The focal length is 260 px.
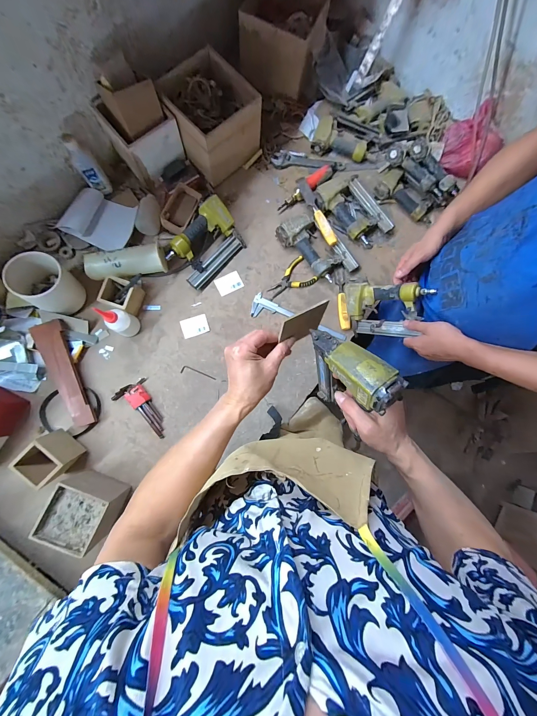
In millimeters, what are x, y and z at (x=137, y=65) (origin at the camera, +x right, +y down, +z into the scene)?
(-396, -882, 798)

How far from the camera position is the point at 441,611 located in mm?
192

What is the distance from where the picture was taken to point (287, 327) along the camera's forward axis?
0.400 meters

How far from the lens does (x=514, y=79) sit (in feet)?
2.883

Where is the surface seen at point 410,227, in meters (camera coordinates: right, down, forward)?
(0.495, -0.456, 0.924)

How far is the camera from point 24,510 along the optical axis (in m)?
0.732

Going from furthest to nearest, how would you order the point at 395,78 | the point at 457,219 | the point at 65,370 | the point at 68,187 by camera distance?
the point at 395,78 > the point at 68,187 > the point at 65,370 > the point at 457,219

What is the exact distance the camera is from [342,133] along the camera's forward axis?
3.120ft

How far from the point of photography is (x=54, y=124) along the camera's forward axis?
723mm

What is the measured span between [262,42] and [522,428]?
7.717ft

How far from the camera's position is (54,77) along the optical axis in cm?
67.4

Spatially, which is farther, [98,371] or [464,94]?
[464,94]

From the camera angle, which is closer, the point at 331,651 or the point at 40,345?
the point at 331,651

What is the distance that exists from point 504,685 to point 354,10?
1.698m

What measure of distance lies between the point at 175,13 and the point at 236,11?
0.211m

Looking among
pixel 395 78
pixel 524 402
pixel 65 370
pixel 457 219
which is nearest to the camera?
pixel 457 219

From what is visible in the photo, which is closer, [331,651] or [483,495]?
[331,651]

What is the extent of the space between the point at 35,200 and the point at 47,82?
29.6cm

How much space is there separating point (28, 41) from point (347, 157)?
35.79 inches

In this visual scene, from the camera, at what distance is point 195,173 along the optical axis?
2.859 ft

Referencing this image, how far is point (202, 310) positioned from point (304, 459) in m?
0.584

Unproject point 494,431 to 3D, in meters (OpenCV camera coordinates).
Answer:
(1.445, 0.472, 1.690)

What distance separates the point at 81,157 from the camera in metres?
0.763
